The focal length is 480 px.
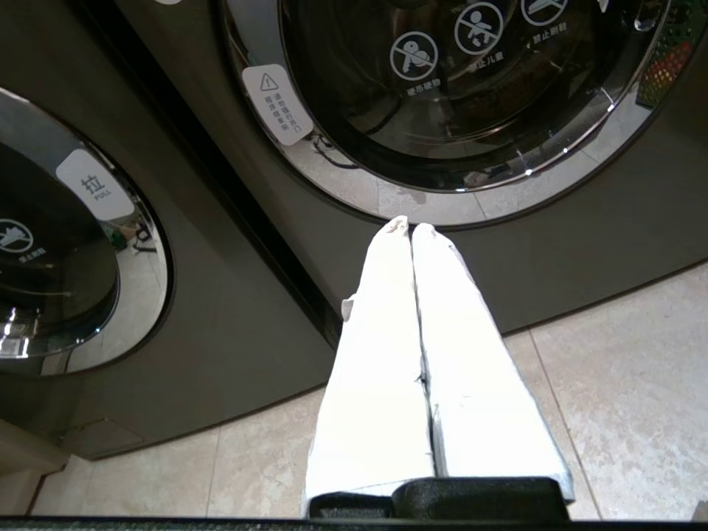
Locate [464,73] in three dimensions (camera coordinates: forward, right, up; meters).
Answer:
(0.555, 0.127, 0.223)

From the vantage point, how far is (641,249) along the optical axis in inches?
30.28

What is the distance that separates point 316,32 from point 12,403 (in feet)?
2.95

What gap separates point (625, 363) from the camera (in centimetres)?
76.9

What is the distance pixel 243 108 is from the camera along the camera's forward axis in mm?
556

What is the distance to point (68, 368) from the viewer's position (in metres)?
0.83

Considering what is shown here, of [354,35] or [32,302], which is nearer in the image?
[354,35]

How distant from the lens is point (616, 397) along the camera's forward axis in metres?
0.74

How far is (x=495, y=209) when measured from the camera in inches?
26.47

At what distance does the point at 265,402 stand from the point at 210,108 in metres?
0.61

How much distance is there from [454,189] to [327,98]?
8.26 inches

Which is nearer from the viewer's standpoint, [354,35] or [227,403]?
[354,35]

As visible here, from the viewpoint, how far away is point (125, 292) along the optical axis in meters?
0.73

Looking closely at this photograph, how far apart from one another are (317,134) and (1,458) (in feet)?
3.44

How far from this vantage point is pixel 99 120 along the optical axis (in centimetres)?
56.9

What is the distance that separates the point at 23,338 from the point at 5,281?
0.13 metres

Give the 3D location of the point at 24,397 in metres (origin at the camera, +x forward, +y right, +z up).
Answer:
(0.906, -0.618, -0.247)

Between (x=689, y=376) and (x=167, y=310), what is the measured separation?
820mm

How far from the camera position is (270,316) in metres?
0.82

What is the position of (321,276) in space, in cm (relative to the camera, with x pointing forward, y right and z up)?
(76.4, -5.1, -1.8)

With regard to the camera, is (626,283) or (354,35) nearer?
(354,35)
